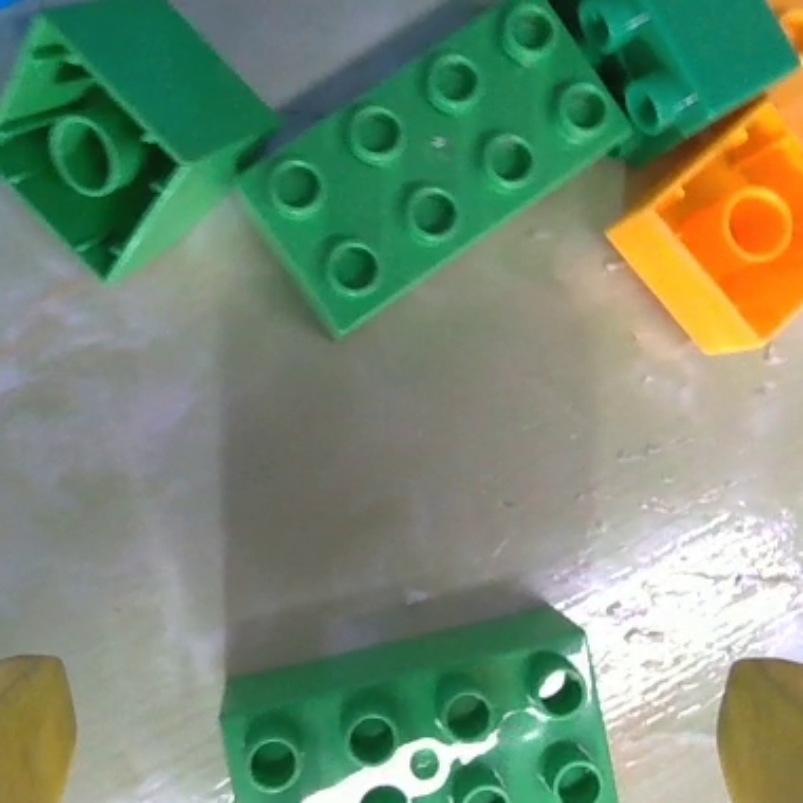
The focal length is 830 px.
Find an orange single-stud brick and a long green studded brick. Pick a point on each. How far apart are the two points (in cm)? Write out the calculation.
Orange single-stud brick: at (749, 229), depth ~ 14.8 cm
Long green studded brick: at (472, 134), depth ~ 14.1 cm
Difference in the image plane ~ 5.2 cm
Depth difference = 14.8 - 14.1 = 0.7 cm
Total distance = sqrt(difference in the image plane**2 + depth difference**2) = sqrt(5.2**2 + 0.7**2) = 5.2 cm
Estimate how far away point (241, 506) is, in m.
0.15
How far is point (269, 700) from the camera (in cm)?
13.9
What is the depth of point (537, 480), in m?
0.16
